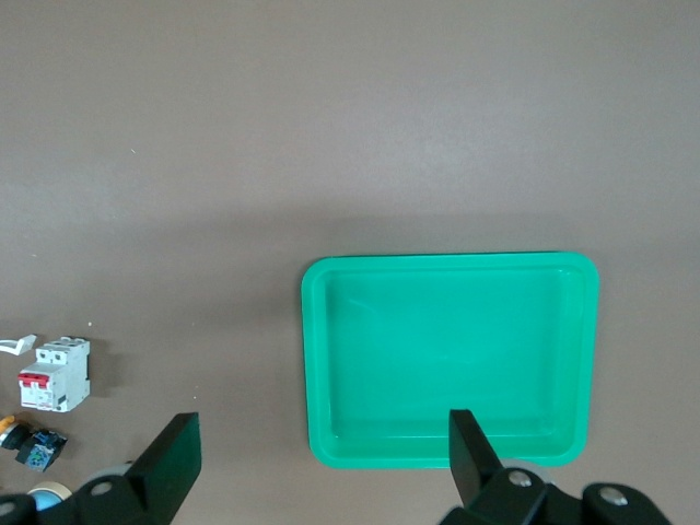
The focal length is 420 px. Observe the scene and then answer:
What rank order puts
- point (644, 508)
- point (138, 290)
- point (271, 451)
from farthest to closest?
point (271, 451) > point (138, 290) > point (644, 508)

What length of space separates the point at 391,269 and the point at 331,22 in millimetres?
277

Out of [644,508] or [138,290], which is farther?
[138,290]

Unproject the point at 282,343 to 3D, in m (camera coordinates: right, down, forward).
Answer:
(-0.085, 0.097, 0.518)

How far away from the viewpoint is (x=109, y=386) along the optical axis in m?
0.537

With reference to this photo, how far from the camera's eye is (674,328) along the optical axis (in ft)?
1.638

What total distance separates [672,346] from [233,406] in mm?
542

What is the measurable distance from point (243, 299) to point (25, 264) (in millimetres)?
269

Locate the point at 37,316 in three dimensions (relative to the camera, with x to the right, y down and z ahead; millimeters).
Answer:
(-392, 65, 522)

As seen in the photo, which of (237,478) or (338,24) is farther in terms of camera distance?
(237,478)

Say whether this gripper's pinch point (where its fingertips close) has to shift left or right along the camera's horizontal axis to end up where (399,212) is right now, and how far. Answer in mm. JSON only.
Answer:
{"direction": "right", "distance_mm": 65}

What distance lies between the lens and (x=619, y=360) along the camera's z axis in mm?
508

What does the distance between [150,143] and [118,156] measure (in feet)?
0.135

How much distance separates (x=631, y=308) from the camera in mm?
496

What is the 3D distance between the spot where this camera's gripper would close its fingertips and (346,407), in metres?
0.388

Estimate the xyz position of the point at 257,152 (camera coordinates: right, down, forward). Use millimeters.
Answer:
(-107, -126, 477)

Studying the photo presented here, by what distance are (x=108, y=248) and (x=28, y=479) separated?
0.345m

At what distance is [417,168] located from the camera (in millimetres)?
475

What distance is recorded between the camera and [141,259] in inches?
19.85

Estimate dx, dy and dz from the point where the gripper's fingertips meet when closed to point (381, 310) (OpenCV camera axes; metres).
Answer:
(0.045, -0.005, 0.343)

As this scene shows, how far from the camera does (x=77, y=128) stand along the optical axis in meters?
0.478

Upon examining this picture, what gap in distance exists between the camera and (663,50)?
1.460ft

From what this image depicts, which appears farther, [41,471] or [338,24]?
[41,471]

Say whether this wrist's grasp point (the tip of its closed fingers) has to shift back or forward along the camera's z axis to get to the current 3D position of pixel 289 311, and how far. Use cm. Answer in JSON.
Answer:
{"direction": "forward", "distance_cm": 34.6}

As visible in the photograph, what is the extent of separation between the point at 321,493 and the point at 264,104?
491 millimetres

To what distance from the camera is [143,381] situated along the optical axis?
1.751 feet

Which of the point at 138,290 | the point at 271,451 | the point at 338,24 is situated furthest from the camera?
the point at 271,451
